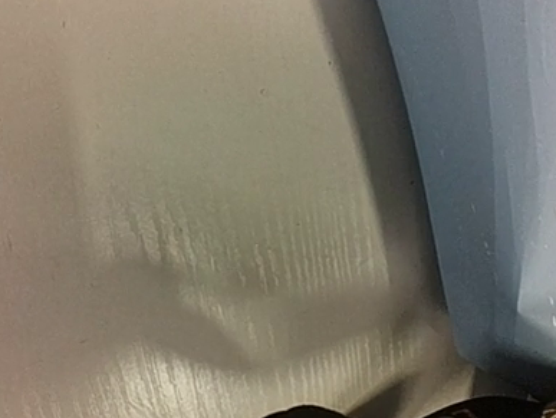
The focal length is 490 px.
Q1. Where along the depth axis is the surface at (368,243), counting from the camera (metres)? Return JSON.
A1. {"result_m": 0.157}

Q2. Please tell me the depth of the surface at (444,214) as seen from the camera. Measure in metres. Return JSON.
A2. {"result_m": 0.137}

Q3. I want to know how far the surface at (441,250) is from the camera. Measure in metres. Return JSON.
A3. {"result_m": 0.143}

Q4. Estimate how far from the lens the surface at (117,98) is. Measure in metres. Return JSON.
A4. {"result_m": 0.116}

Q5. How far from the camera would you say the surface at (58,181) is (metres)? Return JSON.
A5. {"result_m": 0.111}

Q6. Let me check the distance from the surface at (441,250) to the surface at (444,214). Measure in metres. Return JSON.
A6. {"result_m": 0.013}

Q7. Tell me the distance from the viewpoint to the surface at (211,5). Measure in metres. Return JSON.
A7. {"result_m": 0.125}

